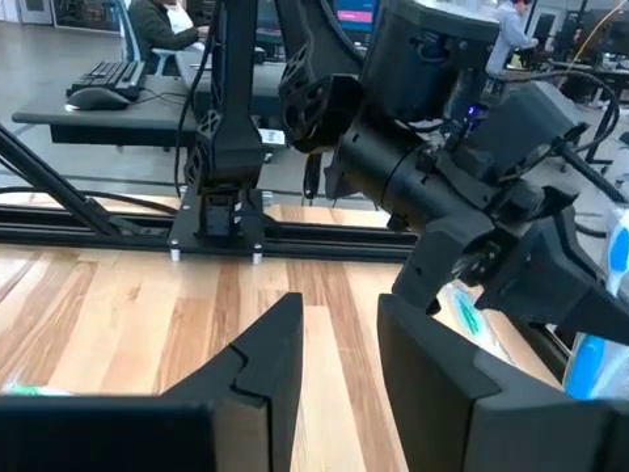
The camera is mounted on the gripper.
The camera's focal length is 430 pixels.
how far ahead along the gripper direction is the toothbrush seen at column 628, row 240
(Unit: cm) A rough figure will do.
9
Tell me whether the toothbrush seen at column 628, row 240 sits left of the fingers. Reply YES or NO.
NO
